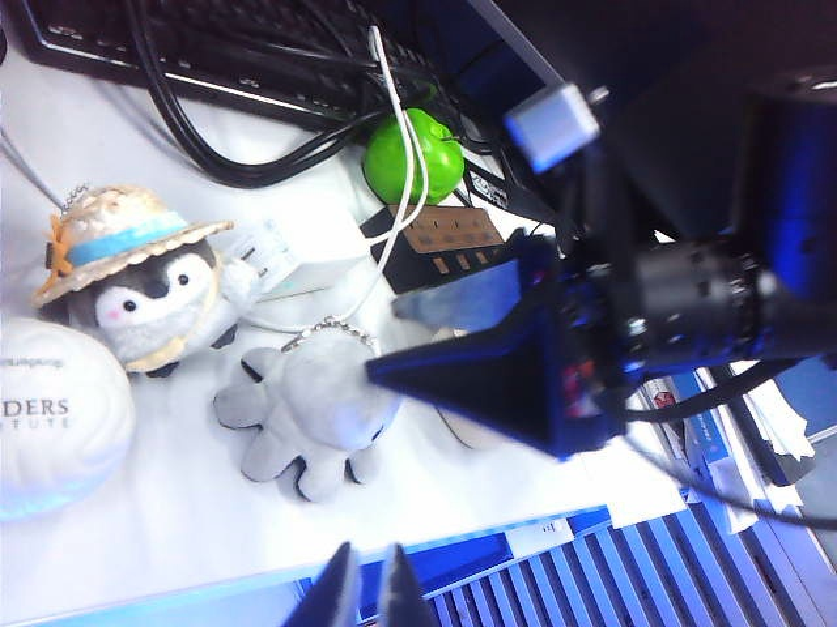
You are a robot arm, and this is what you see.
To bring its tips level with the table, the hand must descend 0.143 meters.
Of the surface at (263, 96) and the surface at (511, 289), the surface at (511, 289) is higher.
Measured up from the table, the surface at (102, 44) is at 0.021 meters.
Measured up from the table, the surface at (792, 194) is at 0.230 meters.
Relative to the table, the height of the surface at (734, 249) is 0.203 meters.
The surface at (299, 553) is 0.000 meters above the table.
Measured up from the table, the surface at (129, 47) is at 0.024 meters.
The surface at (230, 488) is 0.000 meters above the table.
